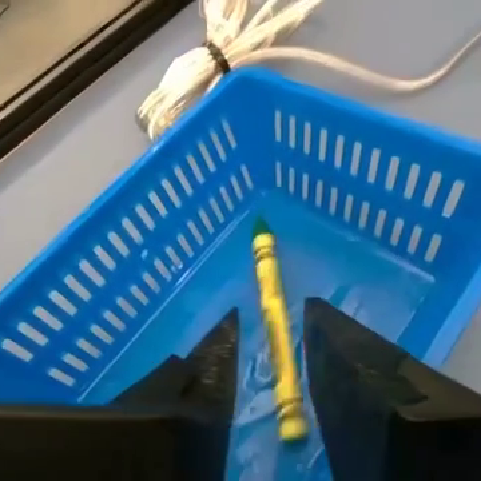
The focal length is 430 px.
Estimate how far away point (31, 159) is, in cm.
25.6
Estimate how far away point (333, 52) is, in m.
0.251
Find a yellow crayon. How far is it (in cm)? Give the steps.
Position in the image: (267, 301)
Edge pixels: (262, 220), (294, 441)
Size in the image = √((294 − 262)² + (441 − 220)²) = 223 px
True size ≈ 9.0 cm
Distance from the camera = focal length × true size ÷ size in the image = 430 × 9.0 ÷ 223 = 17.4 cm
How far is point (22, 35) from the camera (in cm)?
195.7
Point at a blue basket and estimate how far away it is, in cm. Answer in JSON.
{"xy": [365, 174], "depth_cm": 15.5}
